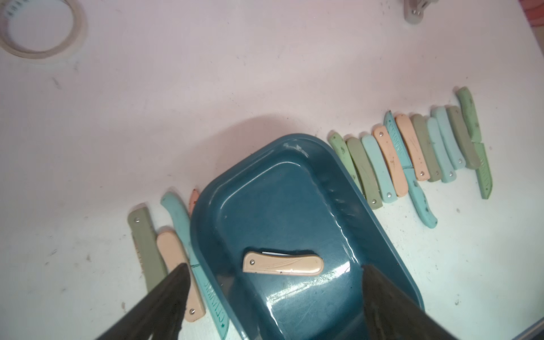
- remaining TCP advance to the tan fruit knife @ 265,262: 9.2 centimetres.
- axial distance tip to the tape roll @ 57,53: 19.5 centimetres.
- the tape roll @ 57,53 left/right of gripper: Left.
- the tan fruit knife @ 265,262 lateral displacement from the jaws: 0.8 centimetres to the left.
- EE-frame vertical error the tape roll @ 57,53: 9.9 centimetres up.
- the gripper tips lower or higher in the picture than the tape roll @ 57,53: Lower.
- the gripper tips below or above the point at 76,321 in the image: Above.
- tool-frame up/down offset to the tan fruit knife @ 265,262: 11.0 centimetres down.
